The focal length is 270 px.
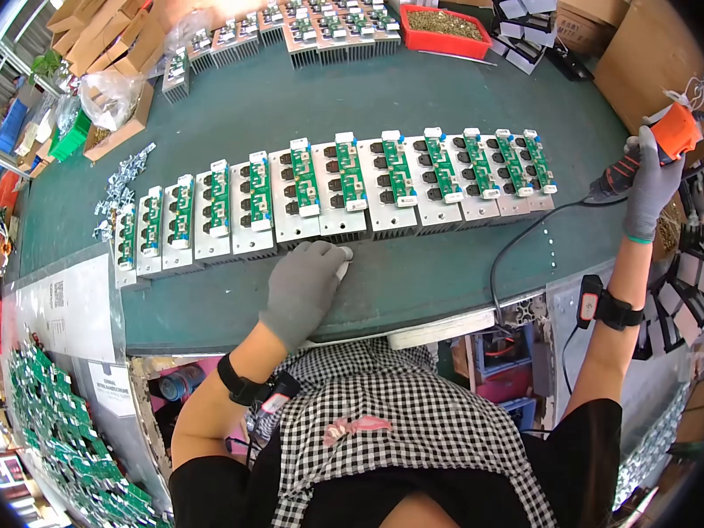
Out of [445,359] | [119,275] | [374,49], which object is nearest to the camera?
[119,275]

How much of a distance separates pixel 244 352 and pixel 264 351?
2.5 centimetres

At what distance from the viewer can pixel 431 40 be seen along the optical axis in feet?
1.294

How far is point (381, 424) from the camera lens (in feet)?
0.682

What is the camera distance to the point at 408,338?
396mm

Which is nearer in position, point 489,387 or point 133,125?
point 133,125

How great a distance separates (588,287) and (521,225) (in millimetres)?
153

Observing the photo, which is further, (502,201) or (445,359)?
(445,359)

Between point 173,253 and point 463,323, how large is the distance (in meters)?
0.447

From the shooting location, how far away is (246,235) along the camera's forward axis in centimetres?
32.5

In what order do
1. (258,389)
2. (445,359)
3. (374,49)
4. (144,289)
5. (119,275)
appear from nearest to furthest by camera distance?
(258,389)
(119,275)
(144,289)
(374,49)
(445,359)

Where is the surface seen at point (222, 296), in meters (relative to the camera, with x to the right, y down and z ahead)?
(-0.188, 0.049, 0.362)

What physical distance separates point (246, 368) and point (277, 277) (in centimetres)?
11.1

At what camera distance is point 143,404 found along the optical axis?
0.343 metres

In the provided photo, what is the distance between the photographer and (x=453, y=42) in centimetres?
39.0

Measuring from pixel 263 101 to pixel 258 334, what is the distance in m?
0.409

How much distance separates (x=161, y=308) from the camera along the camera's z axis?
36.0cm

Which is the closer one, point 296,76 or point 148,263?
point 148,263

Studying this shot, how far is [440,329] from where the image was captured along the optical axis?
40.1 cm

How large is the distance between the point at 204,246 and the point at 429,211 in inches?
11.66

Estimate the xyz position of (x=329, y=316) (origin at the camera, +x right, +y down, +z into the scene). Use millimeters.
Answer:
(-29, 70, 355)

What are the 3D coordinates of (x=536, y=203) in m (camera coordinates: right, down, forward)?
(0.274, -0.085, 0.325)

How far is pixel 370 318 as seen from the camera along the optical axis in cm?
35.4
